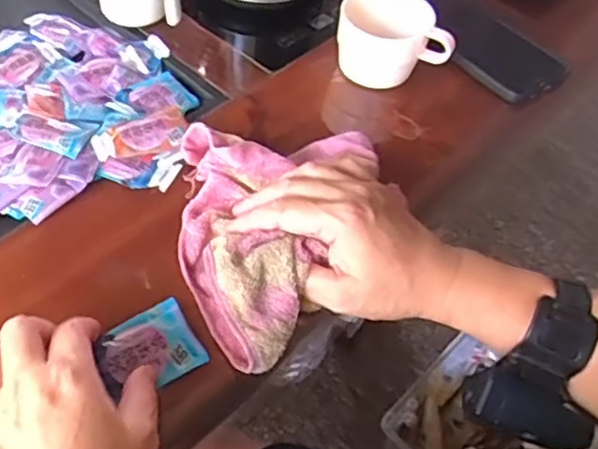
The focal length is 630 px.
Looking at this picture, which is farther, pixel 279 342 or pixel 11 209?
pixel 11 209

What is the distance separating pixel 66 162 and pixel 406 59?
304 mm

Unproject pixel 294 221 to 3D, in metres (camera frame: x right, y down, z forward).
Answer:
(-0.005, -0.003, 0.416)

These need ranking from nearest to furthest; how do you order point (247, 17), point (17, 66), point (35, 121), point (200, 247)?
1. point (200, 247)
2. point (35, 121)
3. point (17, 66)
4. point (247, 17)

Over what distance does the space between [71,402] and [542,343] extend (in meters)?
0.273

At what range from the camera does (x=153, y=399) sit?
1.158ft

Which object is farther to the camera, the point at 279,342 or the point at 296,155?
the point at 296,155

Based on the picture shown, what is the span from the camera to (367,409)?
113.4cm

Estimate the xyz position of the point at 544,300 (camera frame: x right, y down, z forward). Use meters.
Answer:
(0.146, 0.044, 0.413)

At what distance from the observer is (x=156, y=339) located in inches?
15.47

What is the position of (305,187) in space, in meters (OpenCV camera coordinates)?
(0.003, -0.026, 0.432)

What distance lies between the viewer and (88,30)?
592 millimetres

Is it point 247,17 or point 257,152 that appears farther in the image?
point 247,17

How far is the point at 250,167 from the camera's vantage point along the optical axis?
46.5 centimetres

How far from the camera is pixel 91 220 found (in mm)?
442

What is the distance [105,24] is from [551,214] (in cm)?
122.6

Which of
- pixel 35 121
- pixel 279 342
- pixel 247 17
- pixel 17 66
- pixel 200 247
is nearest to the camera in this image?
pixel 279 342

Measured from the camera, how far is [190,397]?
387 millimetres

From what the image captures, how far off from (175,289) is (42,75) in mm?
251

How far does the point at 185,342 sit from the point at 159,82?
25.8 centimetres

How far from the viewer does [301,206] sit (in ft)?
1.355

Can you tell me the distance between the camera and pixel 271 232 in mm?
418

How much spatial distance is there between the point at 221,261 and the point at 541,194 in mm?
1316
